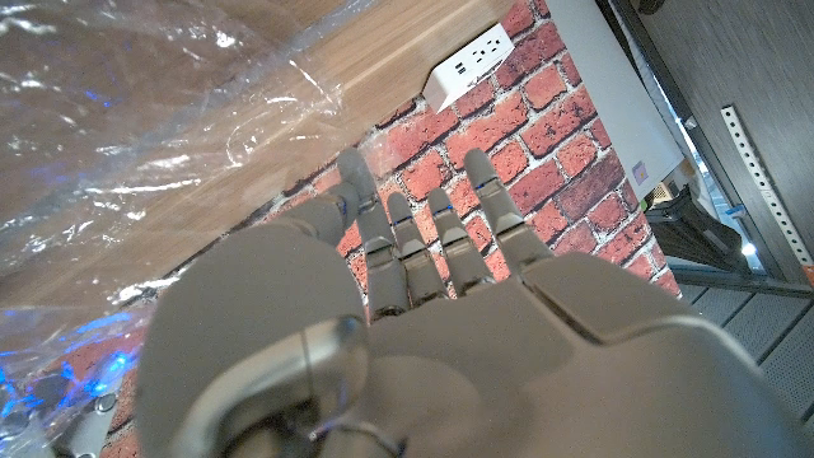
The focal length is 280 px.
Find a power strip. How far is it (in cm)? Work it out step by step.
Location: (455, 75)
Edge pixels: (456, 53), (478, 82)
Apparent size = √((478 - 456)² + (82 - 53)²) = 36 px
True size ≈ 5.3 cm
Distance = focal length × true size / apparent size = 280 × 5.3 / 36 = 41.2 cm
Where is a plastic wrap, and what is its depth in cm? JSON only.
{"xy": [157, 93], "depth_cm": 16.6}
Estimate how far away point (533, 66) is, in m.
0.549
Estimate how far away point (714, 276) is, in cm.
156.3
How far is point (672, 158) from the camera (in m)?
1.374
